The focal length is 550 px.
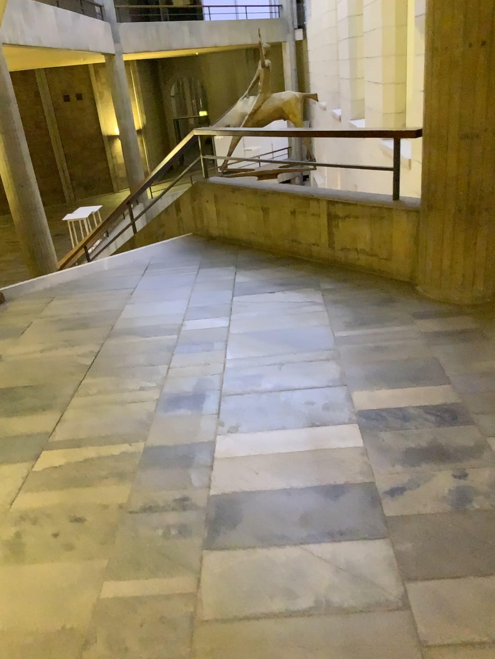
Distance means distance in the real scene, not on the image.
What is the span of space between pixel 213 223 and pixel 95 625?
384 centimetres

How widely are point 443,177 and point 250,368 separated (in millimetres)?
1488

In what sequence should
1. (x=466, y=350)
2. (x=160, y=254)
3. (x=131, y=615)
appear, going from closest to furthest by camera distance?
(x=131, y=615), (x=466, y=350), (x=160, y=254)

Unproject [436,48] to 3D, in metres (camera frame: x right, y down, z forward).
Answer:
(0.96, -1.39, 2.79)

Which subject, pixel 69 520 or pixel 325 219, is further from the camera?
pixel 325 219

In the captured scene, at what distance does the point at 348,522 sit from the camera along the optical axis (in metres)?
1.80

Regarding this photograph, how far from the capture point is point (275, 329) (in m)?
3.19

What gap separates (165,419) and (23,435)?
2.12 feet

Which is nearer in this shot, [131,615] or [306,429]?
[131,615]

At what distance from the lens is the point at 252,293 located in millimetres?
3742

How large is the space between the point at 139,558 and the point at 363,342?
1.65 m

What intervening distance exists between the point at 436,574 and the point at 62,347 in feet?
8.05

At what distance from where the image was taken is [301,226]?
4.21 m

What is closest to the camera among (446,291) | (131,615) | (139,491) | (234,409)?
(131,615)

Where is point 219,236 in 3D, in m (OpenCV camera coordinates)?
(-0.25, -0.77, 4.95)

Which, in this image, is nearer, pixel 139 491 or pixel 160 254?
pixel 139 491

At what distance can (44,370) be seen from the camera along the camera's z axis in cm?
304

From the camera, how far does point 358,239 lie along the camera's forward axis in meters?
3.81

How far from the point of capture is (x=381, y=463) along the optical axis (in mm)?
2047

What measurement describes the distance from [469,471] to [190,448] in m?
1.07

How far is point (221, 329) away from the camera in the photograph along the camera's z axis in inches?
129

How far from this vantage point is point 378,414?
2.33 metres

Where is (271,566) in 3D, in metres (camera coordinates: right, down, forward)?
(0.07, 0.75, 1.68)
